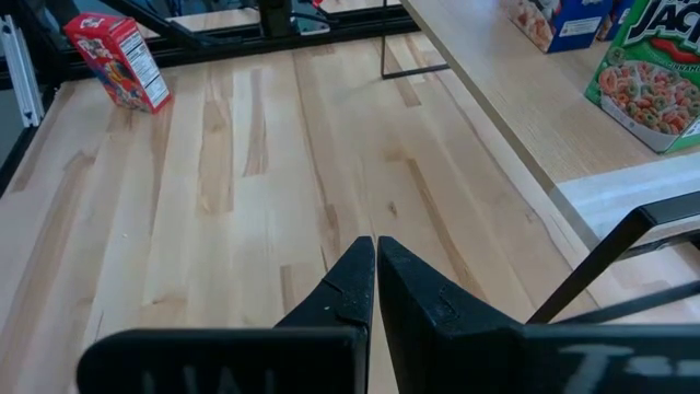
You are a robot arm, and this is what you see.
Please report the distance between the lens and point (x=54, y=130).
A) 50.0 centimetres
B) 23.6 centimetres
A
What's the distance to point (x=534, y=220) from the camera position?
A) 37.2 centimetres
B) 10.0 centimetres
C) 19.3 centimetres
A
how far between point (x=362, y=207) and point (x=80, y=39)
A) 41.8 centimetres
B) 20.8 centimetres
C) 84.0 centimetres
A
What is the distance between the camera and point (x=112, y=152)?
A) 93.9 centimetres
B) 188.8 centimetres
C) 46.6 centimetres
C
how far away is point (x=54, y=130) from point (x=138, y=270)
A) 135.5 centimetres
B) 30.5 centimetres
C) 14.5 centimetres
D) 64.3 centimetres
B
